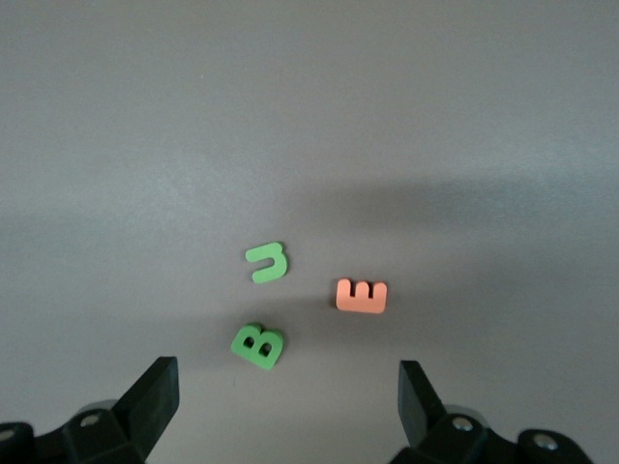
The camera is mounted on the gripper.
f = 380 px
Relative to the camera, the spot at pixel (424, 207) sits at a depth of 24.6 cm.
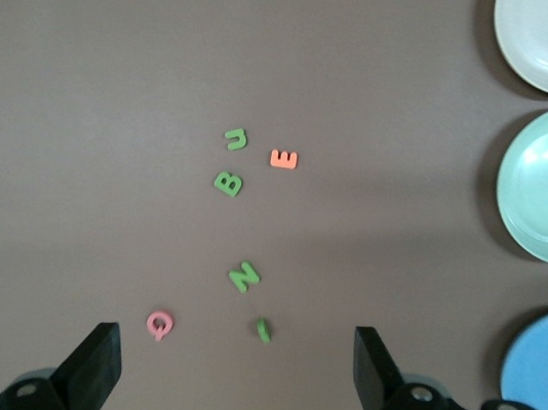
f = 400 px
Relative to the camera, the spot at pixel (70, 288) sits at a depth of 51.6 cm.
